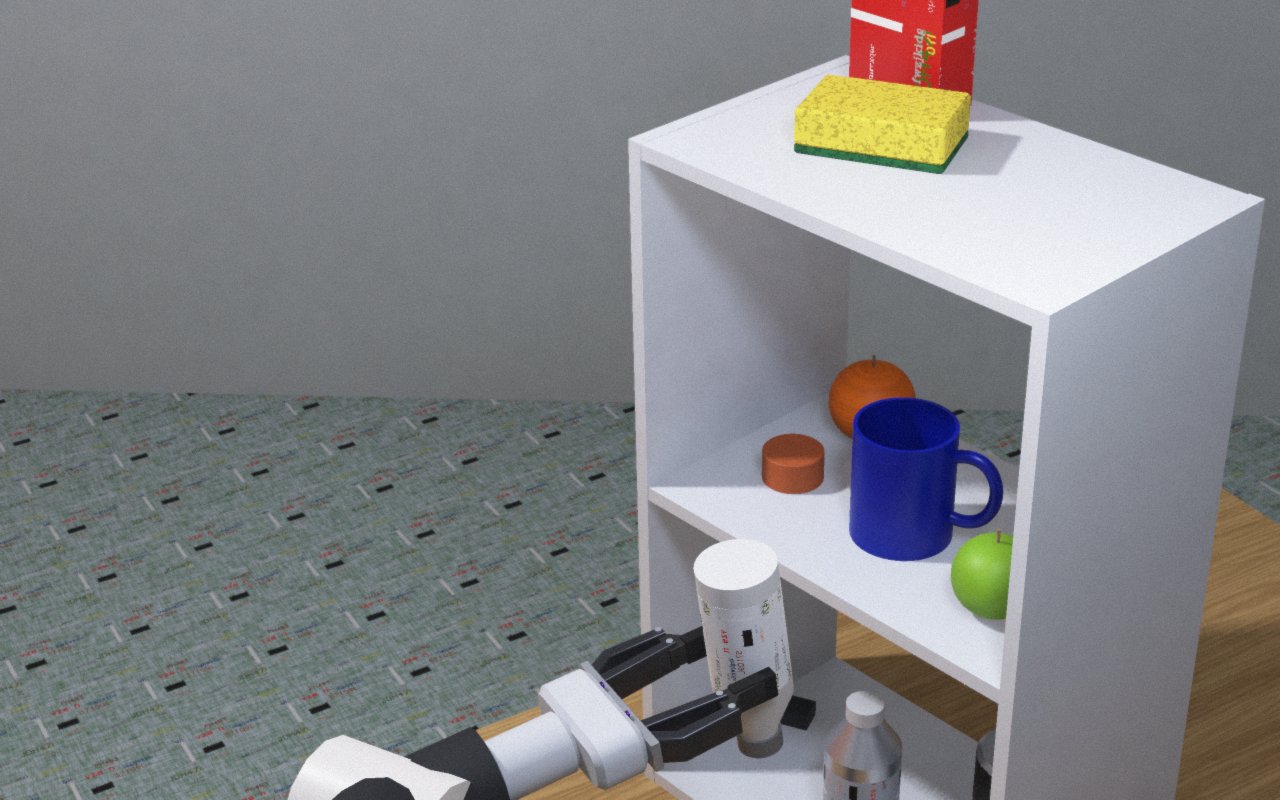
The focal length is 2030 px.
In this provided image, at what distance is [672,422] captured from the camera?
157.2 cm

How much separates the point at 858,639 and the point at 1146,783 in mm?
400

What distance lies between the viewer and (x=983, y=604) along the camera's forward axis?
1.399 m

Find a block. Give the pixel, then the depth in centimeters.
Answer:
(799, 713), 176.6 centimeters

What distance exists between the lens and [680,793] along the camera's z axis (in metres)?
1.710

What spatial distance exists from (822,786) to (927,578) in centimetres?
31.4

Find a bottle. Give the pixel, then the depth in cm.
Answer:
(746, 632), 124.6 cm

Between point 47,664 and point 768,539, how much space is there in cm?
206.4

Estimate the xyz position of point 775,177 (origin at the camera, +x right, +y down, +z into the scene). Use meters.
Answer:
(0.092, -0.152, 1.379)

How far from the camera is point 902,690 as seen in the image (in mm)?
1833

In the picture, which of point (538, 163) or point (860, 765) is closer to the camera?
point (860, 765)

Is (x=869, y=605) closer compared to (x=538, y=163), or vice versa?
(x=869, y=605)

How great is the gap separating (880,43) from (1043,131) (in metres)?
0.134

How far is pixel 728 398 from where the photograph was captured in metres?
1.609

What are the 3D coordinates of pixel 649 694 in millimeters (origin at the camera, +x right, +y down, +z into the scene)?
(8, 245, 1688)

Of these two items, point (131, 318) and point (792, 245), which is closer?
point (792, 245)

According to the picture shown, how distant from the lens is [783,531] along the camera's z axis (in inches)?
60.01

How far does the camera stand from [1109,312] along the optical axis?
124.9 centimetres

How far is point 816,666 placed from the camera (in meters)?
1.843
